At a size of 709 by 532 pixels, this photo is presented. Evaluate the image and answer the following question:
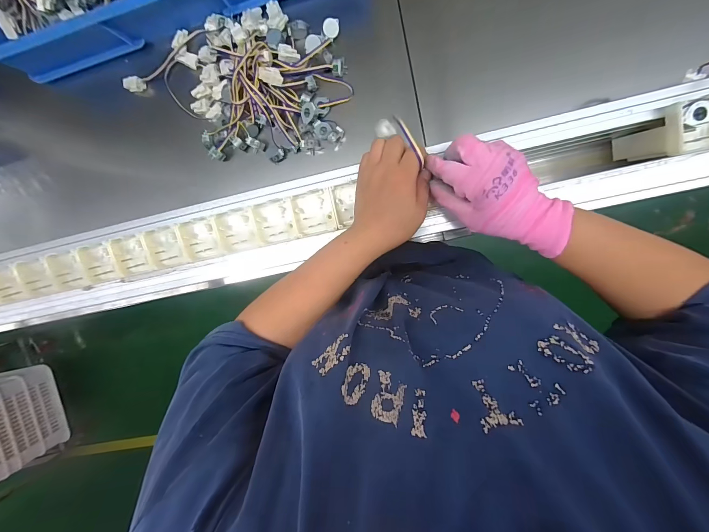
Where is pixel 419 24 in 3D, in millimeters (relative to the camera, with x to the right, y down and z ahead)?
(140, -516, 671)

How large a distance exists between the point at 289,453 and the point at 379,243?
20.0 cm

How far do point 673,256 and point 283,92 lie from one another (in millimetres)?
499

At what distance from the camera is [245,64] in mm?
441

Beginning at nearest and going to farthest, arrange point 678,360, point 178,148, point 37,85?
point 678,360 → point 37,85 → point 178,148

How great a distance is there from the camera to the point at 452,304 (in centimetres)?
26.8

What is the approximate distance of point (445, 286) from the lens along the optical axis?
307mm

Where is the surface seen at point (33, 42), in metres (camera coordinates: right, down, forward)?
(-0.442, -0.308, 0.431)

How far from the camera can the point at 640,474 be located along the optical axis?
0.518 ft

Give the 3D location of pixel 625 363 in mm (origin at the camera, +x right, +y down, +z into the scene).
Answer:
(184, 66, 213)

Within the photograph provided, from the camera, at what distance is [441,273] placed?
1.133ft

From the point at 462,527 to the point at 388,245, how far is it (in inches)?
8.95

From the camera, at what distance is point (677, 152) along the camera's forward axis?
32.8 cm

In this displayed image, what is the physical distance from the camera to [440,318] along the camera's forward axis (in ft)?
0.844

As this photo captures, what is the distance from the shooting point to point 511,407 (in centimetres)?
19.9

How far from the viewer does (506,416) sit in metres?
0.197

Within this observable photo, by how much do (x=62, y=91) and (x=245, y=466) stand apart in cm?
80.3

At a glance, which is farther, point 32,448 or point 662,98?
point 32,448

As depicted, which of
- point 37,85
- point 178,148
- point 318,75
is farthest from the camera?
point 178,148

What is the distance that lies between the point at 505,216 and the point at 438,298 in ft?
0.335

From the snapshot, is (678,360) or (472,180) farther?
(472,180)

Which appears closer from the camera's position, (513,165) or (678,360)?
(678,360)

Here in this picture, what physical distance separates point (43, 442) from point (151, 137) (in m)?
1.504
